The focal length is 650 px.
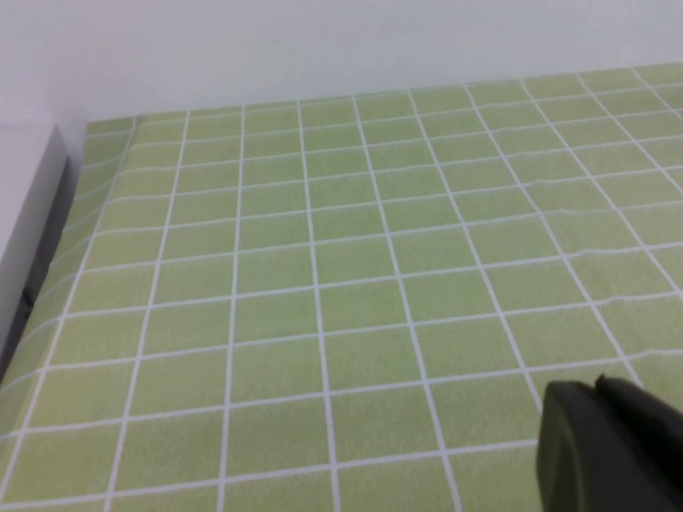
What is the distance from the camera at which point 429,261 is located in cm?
35.7

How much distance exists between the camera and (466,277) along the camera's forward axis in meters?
0.343

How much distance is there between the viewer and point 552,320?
31.3cm

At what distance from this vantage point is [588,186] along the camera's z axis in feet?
1.313

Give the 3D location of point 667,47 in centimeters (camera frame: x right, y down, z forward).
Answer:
(27.6, -18.3, 55.8)

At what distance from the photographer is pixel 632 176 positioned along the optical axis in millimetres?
404

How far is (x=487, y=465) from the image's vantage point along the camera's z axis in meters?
0.258

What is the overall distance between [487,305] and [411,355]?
50 millimetres

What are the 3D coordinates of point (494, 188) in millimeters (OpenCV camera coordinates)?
(94, -46, 407)

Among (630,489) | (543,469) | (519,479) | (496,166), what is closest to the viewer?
(630,489)

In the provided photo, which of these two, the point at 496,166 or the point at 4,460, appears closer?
the point at 4,460

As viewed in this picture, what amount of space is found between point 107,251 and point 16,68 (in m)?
0.207

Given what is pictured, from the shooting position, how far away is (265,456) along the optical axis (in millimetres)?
274

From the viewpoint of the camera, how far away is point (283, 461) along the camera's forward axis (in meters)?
0.271

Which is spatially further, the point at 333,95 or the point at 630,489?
the point at 333,95

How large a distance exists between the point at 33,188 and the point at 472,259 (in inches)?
12.39

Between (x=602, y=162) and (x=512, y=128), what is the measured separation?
0.241ft

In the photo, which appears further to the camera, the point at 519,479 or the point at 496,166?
the point at 496,166

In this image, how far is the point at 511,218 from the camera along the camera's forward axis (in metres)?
0.381

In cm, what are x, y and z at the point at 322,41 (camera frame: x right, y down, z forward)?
(-1.7, -18.2, 53.5)

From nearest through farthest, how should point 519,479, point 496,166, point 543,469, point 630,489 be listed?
point 630,489
point 543,469
point 519,479
point 496,166

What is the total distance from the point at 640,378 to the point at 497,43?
1.168 feet

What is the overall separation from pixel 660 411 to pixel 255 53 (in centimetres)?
48.6
